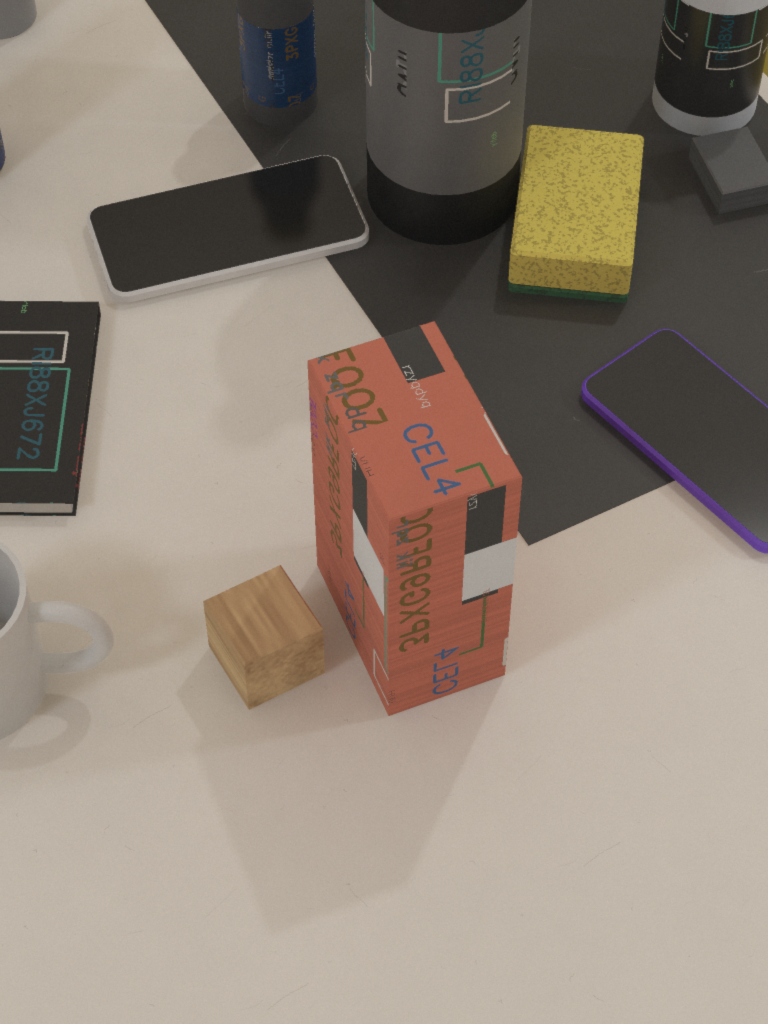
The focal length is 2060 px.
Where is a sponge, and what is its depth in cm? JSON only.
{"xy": [576, 214], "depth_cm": 114.2}
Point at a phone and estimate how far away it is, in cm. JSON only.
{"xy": [226, 228], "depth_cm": 117.0}
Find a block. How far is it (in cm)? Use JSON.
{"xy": [731, 169], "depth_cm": 118.4}
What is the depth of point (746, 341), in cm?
113.0
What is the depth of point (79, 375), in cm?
110.2
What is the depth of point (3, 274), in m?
1.162
